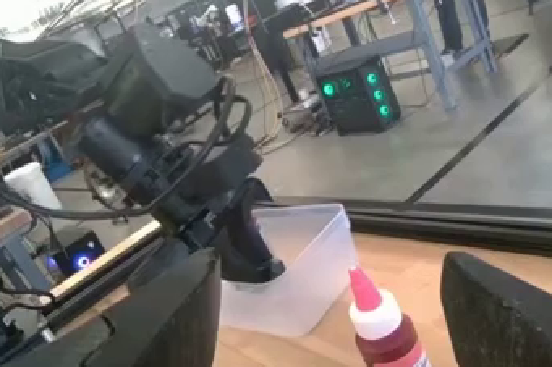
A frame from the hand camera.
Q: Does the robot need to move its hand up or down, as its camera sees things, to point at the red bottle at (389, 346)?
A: Should be down.
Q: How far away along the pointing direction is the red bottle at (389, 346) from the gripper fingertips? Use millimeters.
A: That'd be 149 millimeters.
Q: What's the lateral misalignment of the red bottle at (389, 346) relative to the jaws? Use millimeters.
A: Around 49 millimeters to the right.
